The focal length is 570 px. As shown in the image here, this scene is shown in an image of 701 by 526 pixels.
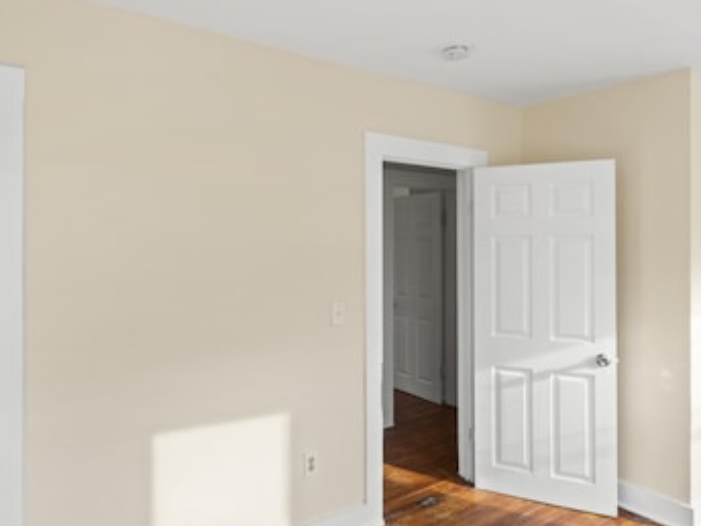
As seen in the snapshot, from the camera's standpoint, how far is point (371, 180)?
3.03 meters

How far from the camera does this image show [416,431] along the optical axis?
474 centimetres

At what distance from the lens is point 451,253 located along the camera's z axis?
17.9ft

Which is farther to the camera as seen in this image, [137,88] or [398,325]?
[398,325]

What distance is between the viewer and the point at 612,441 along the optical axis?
323 centimetres

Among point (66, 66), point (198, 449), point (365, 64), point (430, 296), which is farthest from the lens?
point (430, 296)

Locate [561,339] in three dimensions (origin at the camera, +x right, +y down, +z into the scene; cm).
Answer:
(119, 43, 335)

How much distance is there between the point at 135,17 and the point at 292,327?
59.7 inches

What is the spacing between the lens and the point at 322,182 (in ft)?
9.30

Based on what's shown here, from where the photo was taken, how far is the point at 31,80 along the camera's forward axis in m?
1.98

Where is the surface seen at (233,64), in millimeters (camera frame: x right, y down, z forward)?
(-533, -896, 2507)

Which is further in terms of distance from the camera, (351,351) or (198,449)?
(351,351)

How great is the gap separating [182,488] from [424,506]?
5.11 feet

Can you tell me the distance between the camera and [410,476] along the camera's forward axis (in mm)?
3810

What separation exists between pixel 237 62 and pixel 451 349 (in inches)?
145

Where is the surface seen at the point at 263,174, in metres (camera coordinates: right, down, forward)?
(-0.41, -0.42, 2.62)

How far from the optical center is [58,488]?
2.06 metres

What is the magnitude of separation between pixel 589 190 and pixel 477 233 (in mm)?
680

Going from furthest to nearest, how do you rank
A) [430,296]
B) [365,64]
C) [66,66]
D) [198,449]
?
[430,296], [365,64], [198,449], [66,66]

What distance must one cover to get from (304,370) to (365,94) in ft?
4.79

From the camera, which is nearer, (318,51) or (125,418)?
(125,418)

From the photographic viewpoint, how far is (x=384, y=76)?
3.07m

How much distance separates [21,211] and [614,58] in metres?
2.76
